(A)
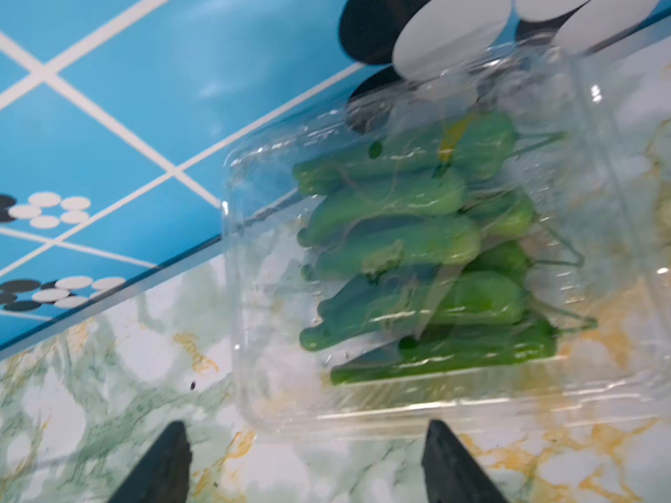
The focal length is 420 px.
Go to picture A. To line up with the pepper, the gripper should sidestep right.
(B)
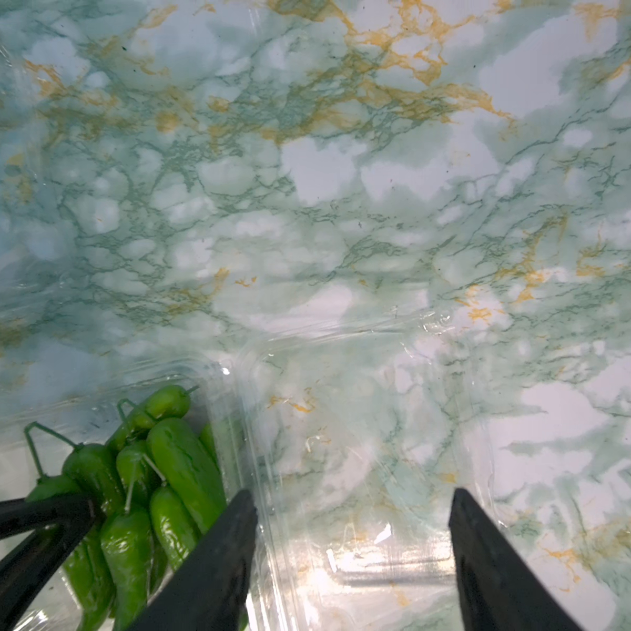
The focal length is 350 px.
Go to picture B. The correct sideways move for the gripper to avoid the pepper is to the right.
